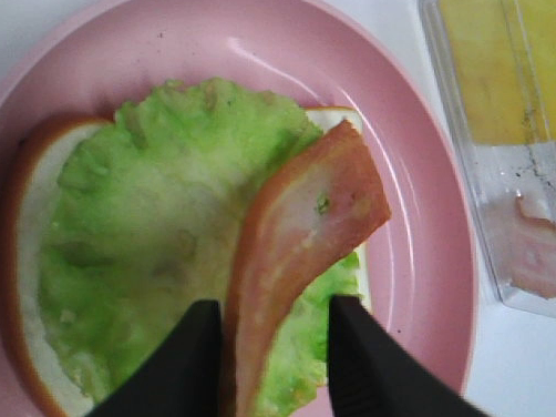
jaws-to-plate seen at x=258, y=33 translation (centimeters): left by 0, up by 6, forward by 11
